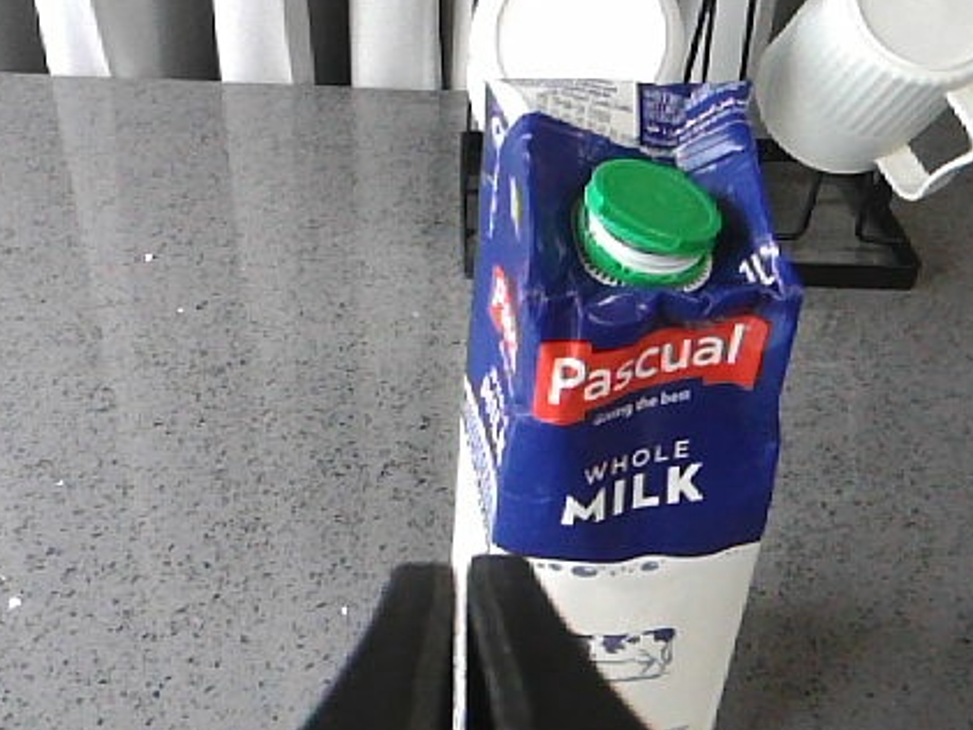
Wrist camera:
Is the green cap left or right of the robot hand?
right
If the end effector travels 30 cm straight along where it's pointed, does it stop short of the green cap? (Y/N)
N
